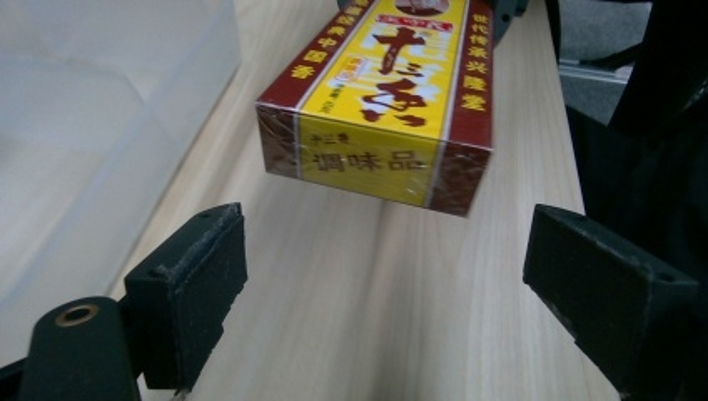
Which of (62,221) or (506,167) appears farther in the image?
(506,167)

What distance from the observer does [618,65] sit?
1178 mm

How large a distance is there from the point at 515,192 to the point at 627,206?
133 mm

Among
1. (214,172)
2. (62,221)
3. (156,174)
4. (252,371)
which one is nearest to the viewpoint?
(62,221)

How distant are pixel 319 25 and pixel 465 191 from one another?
0.227 m

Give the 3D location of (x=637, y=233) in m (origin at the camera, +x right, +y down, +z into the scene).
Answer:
(0.196, 0.022, 0.249)

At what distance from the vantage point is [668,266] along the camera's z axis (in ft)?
0.213

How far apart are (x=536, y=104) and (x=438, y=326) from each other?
0.546ft

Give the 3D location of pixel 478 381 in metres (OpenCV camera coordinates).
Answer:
(0.051, 0.074, 0.147)

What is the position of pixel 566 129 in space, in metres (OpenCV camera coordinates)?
(0.134, -0.045, 0.227)

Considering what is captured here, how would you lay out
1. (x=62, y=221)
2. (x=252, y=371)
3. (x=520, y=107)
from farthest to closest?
(x=520, y=107), (x=252, y=371), (x=62, y=221)

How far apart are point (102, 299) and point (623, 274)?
9.5 centimetres

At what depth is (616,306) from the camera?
6.8 cm

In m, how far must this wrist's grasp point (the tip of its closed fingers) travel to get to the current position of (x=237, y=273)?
0.047

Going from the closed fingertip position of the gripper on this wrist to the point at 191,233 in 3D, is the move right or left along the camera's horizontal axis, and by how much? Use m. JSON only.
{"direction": "left", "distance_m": 0.045}

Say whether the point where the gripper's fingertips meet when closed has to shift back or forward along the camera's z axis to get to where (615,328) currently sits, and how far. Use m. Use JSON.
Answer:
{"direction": "back", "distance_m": 0.045}

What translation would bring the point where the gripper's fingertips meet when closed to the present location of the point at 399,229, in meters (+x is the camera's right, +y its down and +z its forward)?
(0.014, 0.007, 0.072)

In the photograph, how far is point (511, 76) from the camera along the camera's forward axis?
254 mm

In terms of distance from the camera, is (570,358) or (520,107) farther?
(520,107)

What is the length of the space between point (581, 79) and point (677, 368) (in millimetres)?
1393

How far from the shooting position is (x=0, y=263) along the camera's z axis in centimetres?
17.1

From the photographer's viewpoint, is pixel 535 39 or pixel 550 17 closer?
pixel 535 39

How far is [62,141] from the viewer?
0.669ft

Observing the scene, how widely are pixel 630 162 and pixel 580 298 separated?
0.956 ft

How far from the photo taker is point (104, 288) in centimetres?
15.7

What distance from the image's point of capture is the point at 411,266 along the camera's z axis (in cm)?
17.4

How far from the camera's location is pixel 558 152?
0.216 meters
